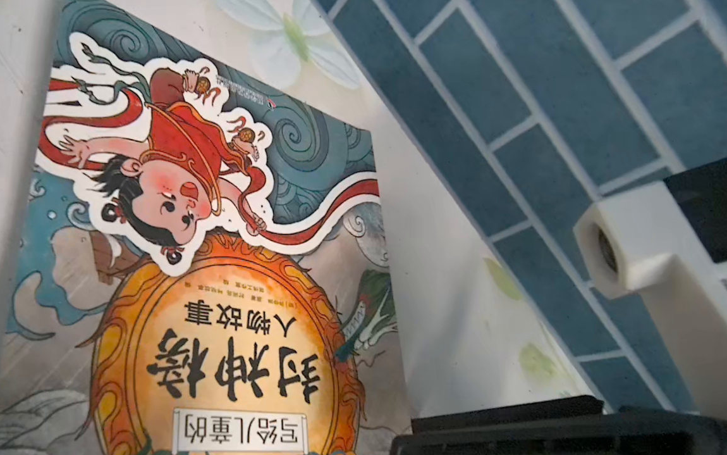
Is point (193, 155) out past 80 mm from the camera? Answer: yes
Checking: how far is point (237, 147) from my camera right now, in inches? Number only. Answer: 7.9
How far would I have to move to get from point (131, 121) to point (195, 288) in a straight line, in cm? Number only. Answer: 7.2
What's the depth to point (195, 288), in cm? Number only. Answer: 15.7
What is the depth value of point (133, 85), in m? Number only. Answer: 0.175
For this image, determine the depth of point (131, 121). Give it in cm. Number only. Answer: 16.7
